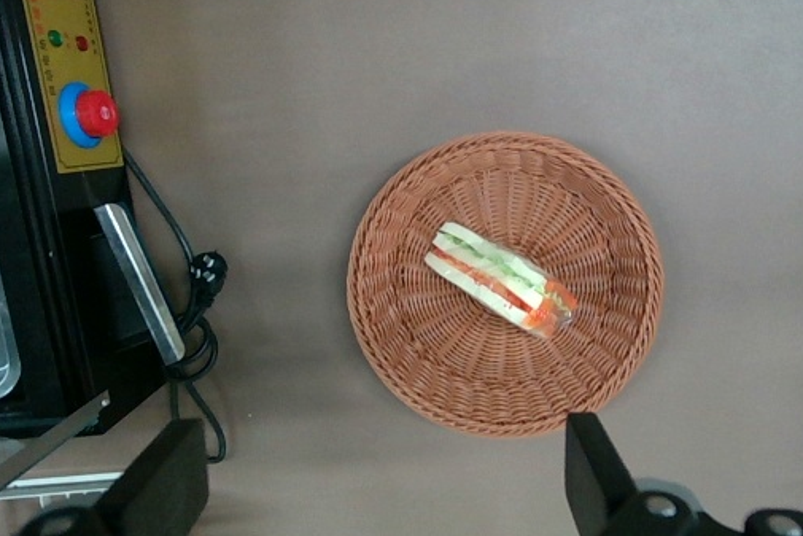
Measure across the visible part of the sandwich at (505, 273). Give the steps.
True size ≈ 5.1 cm
Opposite edges: (486, 306), (517, 254)
Apparent size = sqrt((517 - 486)^2 + (306 - 254)^2) = 61 px
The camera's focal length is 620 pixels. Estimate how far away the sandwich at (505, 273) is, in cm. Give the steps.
Distance = focal length * true size / apparent size = 620 * 5.1 / 61 = 51.8 cm
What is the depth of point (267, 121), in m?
0.605
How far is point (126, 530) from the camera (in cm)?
10.9
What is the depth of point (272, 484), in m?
0.665
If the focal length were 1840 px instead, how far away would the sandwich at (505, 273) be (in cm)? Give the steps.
Distance = focal length * true size / apparent size = 1840 * 5.1 / 61 = 153.8 cm
